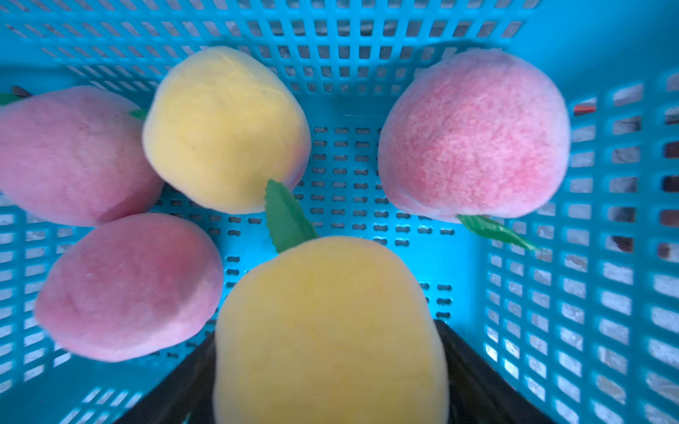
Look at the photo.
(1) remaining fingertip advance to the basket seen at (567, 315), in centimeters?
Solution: 1.1 cm
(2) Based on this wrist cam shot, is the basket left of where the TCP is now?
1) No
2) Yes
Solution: 1
